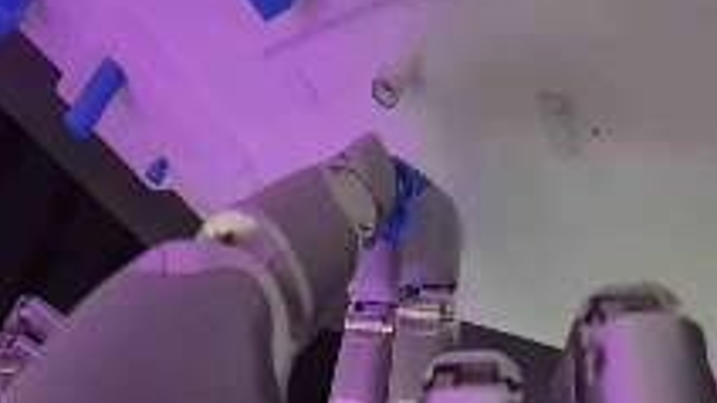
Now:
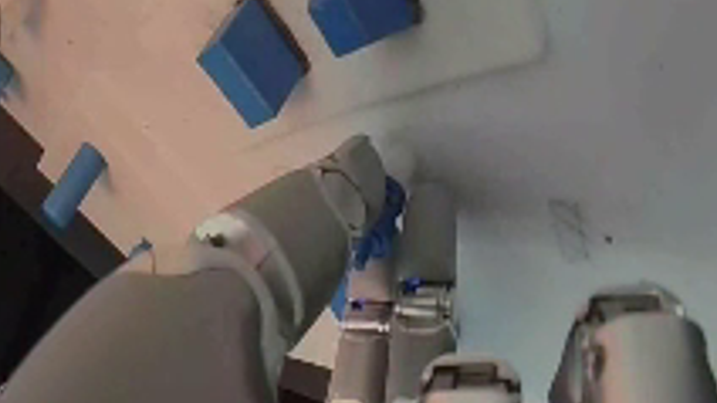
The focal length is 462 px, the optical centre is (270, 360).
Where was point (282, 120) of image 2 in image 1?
[295, 16]
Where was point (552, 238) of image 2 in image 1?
[545, 134]
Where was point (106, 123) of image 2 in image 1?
[127, 36]
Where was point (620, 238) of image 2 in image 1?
[607, 133]
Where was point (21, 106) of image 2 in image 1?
[42, 28]
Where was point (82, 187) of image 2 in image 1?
[101, 103]
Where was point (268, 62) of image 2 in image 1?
out of view
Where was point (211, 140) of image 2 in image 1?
[228, 47]
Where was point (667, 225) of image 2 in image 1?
[650, 119]
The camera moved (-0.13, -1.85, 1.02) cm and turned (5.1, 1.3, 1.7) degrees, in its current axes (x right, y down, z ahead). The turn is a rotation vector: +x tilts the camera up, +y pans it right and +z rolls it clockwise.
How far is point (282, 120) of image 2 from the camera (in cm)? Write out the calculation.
Same point in image 1: (295, 16)
Lens distortion: too large to triangulate
Estimated depth ≈ 13.3 cm
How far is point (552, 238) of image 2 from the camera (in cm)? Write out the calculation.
Same point in image 1: (545, 134)
Lens distortion: too large to triangulate
Estimated depth ≈ 11.5 cm
